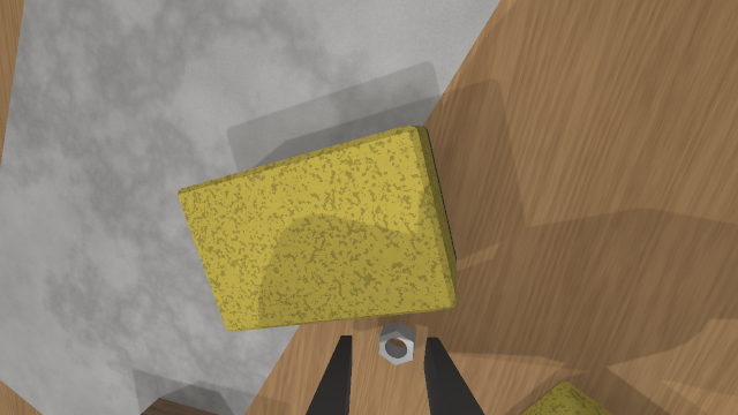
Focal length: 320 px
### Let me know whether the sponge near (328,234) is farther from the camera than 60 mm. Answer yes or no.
Yes

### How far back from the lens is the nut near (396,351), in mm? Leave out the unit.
158

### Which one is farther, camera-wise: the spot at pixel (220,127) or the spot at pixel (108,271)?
spot at pixel (108,271)

